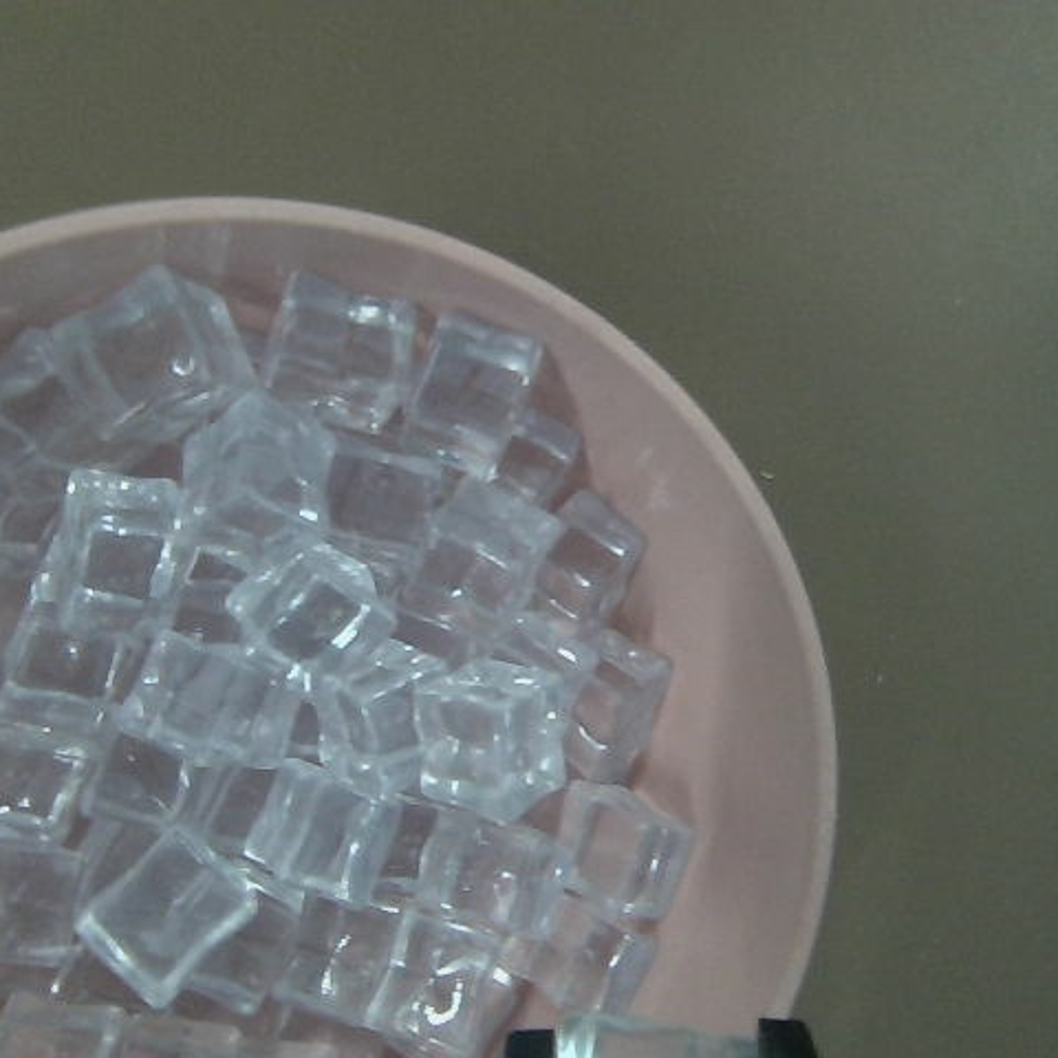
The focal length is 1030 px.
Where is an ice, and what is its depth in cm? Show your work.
Location: (340, 342)
Edge pixels: (272, 333), (407, 374)
Size in the image = sqrt((407 - 272)^2 + (374 - 333)^2) = 141 px
Actual size: about 2.5 cm
Distance from the camera = focal length * actual size / size in the image = 1030 * 2.5 / 141 = 18.3 cm
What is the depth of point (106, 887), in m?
0.197
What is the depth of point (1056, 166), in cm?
31.2
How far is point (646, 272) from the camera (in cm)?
27.9
